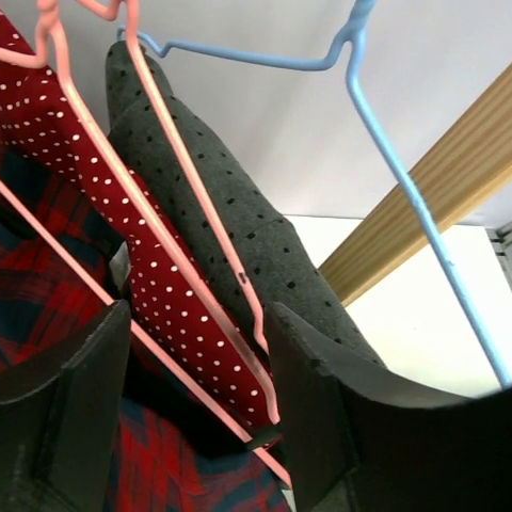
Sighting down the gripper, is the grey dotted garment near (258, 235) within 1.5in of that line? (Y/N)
N
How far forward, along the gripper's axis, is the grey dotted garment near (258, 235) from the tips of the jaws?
Approximately 91mm
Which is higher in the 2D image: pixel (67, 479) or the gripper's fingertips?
The gripper's fingertips
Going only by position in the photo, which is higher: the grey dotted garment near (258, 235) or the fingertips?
The grey dotted garment near (258, 235)
